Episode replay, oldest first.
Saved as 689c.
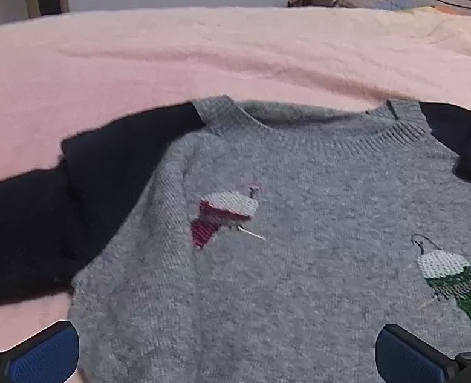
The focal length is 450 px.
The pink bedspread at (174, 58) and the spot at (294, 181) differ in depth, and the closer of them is the spot at (294, 181).
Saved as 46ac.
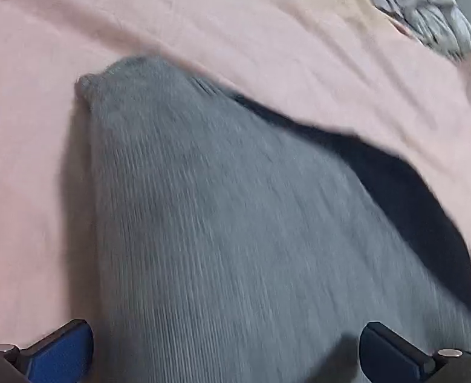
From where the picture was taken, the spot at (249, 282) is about 14.8 cm away.
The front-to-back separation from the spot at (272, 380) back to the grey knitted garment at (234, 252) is 2.1 cm.
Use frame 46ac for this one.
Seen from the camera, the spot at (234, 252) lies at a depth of 15.3 cm.
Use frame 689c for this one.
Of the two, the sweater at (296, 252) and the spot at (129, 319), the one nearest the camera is the spot at (129, 319).
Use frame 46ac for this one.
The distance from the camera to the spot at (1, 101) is 19.9 cm.
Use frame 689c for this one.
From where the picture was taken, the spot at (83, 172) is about 27.6 cm away.
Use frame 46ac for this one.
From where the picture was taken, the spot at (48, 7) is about 26.3 cm away.
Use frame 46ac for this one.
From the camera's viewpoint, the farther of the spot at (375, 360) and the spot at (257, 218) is the spot at (257, 218).
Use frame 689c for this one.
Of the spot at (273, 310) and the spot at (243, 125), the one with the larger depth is the spot at (243, 125).
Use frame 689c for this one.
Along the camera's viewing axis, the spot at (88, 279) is 20.4 cm out.
